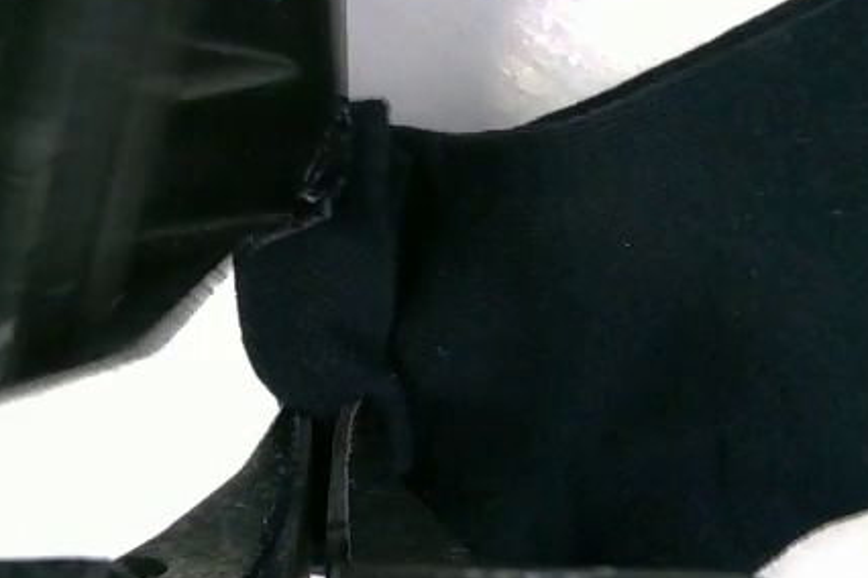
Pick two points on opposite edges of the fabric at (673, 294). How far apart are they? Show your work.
Actual size ≈ 9.0 cm
Opposite edges: (609, 94), (761, 565)
Size in pixels = √((761 − 609)² + (565 − 94)²) = 495 px
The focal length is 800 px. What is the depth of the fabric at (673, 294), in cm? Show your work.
Depth = focal length × actual size / size in pixels = 800 × 9.0 / 495 = 14.5 cm
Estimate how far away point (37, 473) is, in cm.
17.2
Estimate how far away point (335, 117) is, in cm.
10.7
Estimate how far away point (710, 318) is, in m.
0.143
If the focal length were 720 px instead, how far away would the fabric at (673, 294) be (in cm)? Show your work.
Depth = focal length × actual size / size in pixels = 720 × 9.0 / 495 = 13.1 cm
